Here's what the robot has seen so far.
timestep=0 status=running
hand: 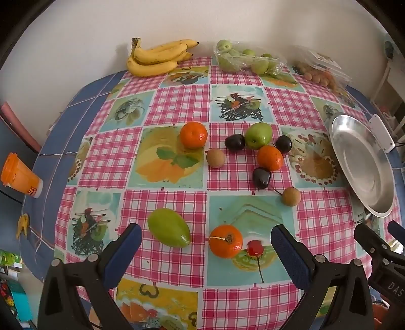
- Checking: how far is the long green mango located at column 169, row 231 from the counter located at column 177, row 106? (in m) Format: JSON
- {"result_m": 0.237}
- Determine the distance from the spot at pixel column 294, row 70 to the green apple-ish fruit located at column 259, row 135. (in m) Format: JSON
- {"result_m": 0.396}
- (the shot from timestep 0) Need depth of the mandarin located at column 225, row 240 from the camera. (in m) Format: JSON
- {"result_m": 0.149}
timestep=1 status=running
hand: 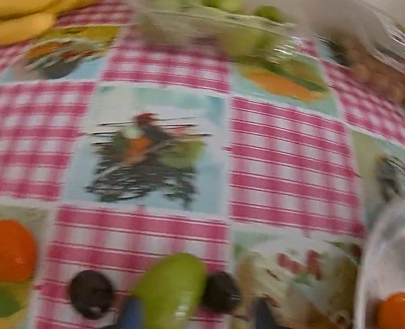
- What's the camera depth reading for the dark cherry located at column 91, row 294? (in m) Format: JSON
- {"result_m": 0.138}
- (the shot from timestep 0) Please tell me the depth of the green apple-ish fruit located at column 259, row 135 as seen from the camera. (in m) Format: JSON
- {"result_m": 0.200}
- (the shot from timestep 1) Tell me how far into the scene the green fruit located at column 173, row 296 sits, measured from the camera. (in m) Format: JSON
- {"result_m": 0.136}
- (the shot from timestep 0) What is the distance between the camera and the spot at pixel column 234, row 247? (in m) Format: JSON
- {"result_m": 0.147}
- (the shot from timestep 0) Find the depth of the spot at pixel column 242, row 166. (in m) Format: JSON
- {"result_m": 0.220}
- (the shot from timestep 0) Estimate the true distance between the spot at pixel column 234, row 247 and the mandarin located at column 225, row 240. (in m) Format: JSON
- {"result_m": 0.011}
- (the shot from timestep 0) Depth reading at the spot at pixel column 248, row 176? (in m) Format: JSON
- {"result_m": 0.212}
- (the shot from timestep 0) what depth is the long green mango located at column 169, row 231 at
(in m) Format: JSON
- {"result_m": 0.157}
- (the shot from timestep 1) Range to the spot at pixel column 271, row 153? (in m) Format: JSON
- {"result_m": 0.235}
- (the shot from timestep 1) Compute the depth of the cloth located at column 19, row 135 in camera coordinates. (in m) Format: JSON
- {"result_m": 0.212}
